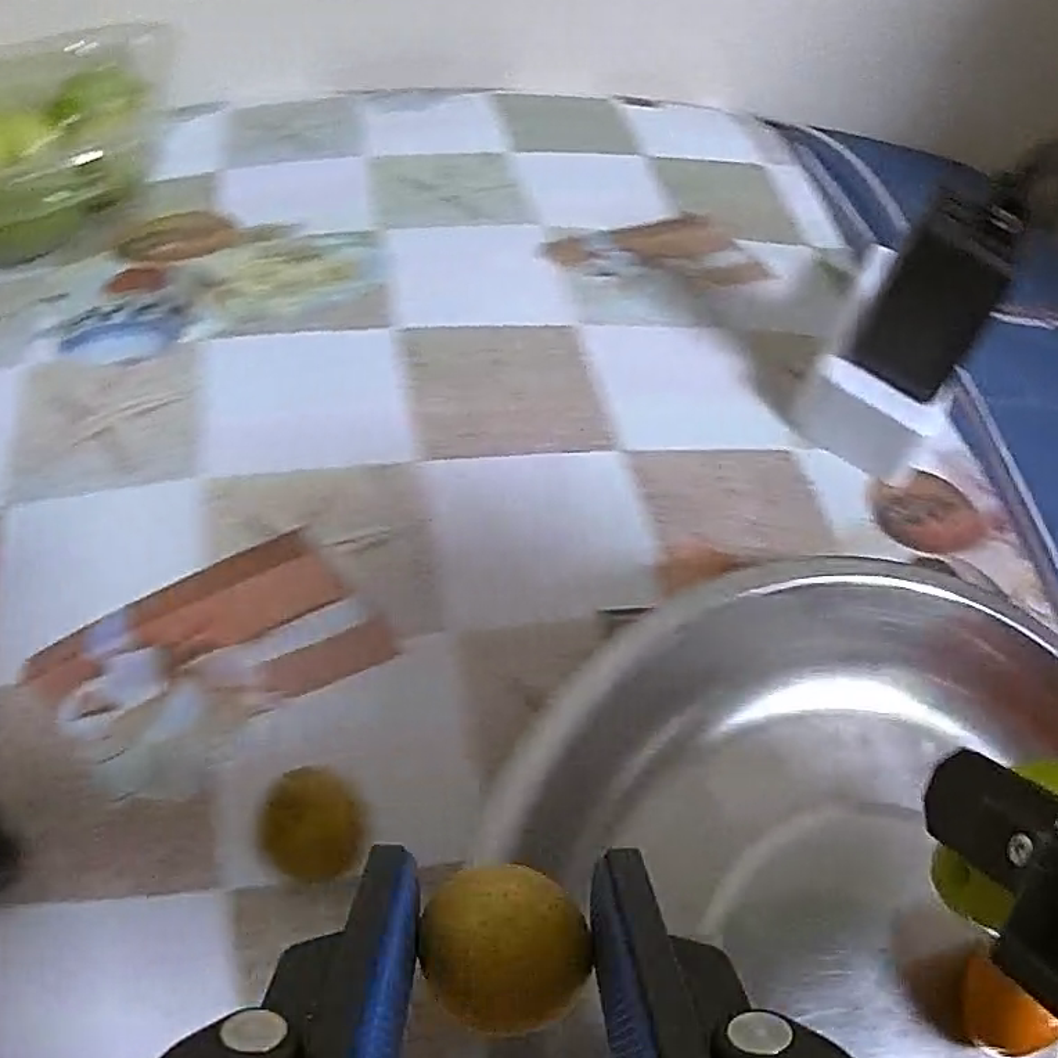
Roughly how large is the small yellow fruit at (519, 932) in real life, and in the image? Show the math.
Physical size ≈ 2.4 cm
Edge pixels: (444, 1008), (563, 889)
Apparent size = √((563 − 444)² + (1008 − 889)²) = 168 px
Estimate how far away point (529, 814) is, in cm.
17.8
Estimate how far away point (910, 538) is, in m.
0.271
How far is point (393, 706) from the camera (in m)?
0.218
